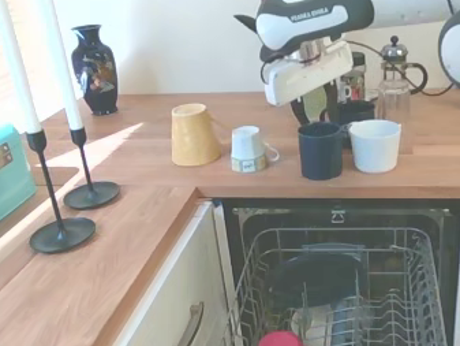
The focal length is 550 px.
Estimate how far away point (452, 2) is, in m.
0.677
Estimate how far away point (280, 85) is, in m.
1.052
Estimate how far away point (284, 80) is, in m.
1.056
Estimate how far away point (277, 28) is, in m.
0.879
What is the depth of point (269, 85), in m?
1.042
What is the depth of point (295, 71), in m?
1.064
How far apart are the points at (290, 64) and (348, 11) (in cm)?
29.0
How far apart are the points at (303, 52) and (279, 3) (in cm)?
17.0
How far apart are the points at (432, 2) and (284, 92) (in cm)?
41.9
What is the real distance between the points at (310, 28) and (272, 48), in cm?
10.1
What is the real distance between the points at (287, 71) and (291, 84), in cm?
2.7
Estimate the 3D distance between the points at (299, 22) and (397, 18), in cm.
16.0
